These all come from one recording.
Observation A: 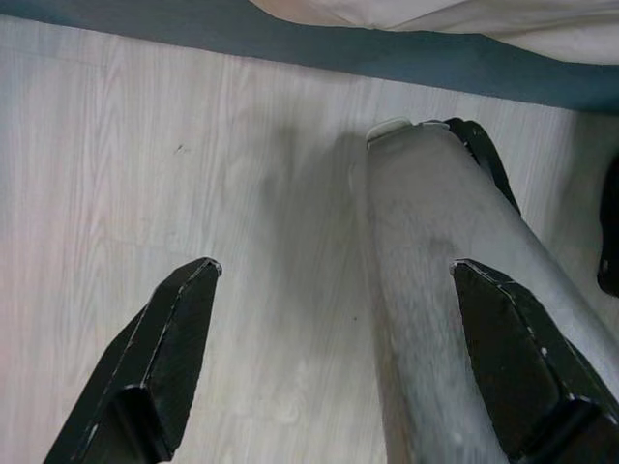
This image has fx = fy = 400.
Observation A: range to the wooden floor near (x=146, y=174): 20.9 inches
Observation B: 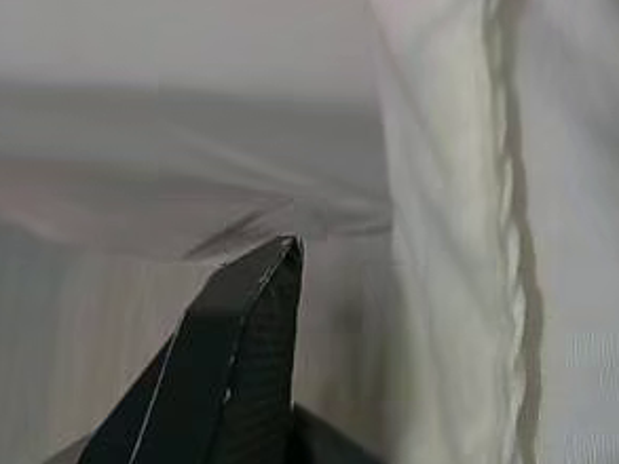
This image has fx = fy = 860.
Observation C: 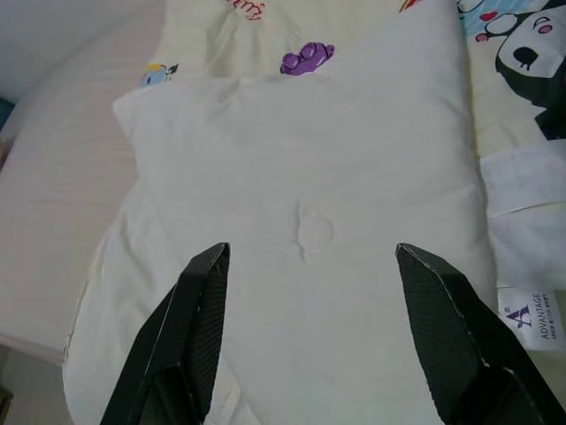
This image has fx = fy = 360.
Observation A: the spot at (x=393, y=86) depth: 19.4 inches
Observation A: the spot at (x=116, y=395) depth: 2.5 inches
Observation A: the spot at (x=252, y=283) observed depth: 20.9 inches
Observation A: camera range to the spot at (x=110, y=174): 21.1 inches
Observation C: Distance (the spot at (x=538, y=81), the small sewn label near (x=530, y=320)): 8.0 inches
